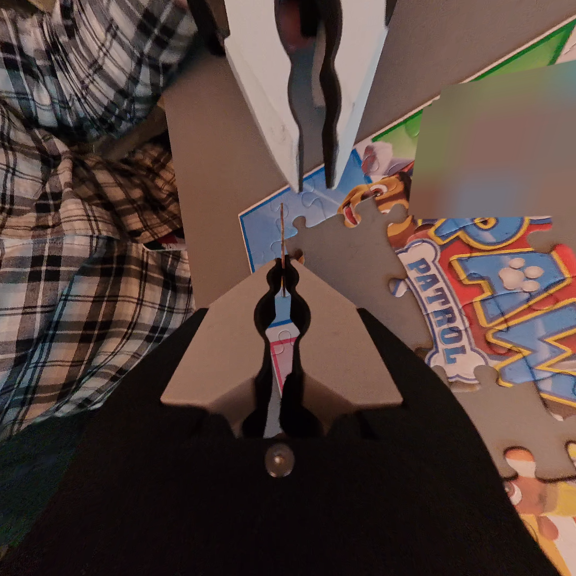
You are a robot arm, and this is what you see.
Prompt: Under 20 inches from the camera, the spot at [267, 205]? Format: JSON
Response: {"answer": true}

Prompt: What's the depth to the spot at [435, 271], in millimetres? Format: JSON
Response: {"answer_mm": 139}

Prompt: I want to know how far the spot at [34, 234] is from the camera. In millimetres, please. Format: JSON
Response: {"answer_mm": 216}

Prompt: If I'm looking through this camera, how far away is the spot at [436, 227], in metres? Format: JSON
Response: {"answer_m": 0.141}

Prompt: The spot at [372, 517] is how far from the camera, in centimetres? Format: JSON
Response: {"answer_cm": 4.3}

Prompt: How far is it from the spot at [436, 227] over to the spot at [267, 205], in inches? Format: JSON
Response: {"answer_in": 4.6}

